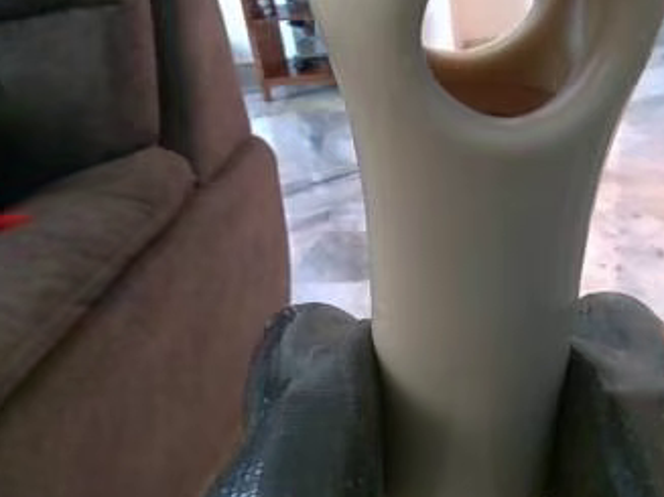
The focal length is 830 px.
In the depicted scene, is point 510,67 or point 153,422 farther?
point 153,422

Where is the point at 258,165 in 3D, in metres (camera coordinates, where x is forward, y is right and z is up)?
(1.251, -0.105, 0.121)

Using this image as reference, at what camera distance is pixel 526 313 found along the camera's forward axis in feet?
0.253

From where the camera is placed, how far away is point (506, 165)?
67mm

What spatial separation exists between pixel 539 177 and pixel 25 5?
1.039 metres

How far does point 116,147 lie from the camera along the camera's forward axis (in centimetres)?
103.4

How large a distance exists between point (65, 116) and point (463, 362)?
3.253ft

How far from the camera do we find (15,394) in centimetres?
80.2

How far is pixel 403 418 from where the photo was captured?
0.083 m

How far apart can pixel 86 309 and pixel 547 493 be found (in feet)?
2.727

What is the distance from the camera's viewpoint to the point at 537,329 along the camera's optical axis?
78mm

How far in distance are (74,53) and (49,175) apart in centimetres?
14.3

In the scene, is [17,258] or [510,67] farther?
[17,258]

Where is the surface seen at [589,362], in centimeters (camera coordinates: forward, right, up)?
(8.4, 2.7, -1.2)

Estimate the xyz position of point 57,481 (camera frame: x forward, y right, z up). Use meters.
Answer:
(0.830, -0.269, -0.231)

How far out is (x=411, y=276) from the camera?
0.076m

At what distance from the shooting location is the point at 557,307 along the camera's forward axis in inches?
3.13

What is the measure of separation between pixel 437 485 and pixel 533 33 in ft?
0.152

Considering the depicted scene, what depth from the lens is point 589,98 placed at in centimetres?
6.7
